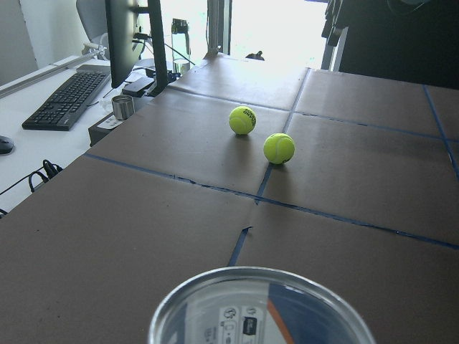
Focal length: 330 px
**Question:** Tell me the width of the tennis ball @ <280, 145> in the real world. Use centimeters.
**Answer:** That'd be about 6.5cm.

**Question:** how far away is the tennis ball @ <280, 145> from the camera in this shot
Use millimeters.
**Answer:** That's 703mm.

